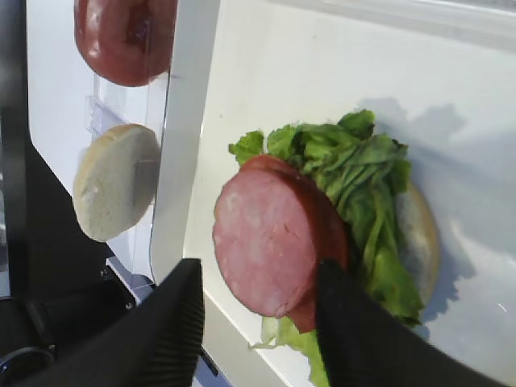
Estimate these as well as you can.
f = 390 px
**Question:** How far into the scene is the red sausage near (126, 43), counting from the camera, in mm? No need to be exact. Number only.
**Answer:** 251

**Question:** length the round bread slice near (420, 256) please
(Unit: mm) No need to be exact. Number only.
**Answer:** 45

